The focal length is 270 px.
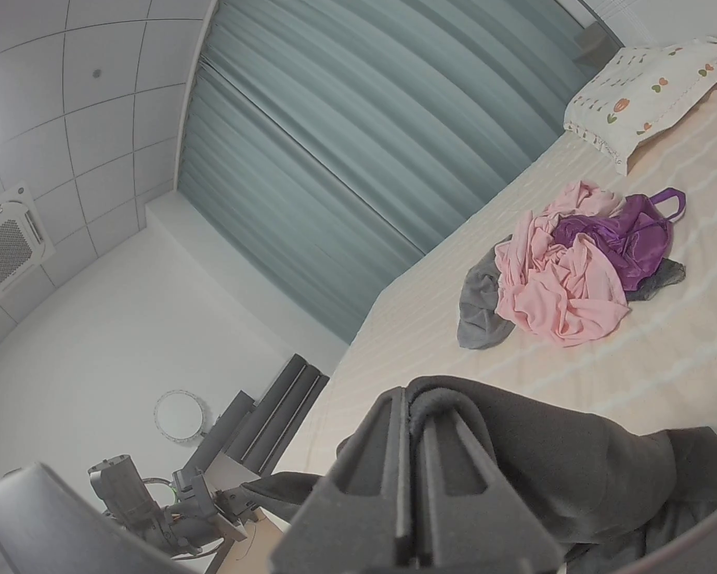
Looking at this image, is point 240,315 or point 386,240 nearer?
point 386,240

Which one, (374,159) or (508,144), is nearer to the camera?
(508,144)

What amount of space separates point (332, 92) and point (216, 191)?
172.8 cm

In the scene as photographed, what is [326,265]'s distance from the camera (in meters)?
2.482

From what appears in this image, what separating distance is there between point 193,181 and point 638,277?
349.0cm

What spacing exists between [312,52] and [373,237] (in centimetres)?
136.5

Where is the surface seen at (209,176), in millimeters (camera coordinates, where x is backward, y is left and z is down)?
(-2487, 1567, -1075)

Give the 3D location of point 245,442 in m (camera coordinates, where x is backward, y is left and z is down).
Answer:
(-2.235, 1.039, 1.395)

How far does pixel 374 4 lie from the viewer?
1.019 metres

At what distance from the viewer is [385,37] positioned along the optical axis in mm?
1126

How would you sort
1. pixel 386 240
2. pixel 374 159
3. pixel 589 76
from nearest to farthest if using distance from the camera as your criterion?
pixel 589 76 < pixel 374 159 < pixel 386 240

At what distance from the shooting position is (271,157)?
1992 mm

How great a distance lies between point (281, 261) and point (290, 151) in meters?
1.173

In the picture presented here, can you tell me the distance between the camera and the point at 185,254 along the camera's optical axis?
2.728 metres

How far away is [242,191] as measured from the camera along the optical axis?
2.387 meters

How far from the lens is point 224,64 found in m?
1.641

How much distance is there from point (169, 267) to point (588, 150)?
12.122 feet

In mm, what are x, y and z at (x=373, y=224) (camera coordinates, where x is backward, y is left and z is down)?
(-1968, -103, -460)

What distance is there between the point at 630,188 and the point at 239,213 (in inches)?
114.30

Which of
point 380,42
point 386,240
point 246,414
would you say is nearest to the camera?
point 380,42

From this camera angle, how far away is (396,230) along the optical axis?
190.2 centimetres

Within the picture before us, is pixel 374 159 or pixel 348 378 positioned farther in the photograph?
pixel 374 159

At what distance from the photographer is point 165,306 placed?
2687mm
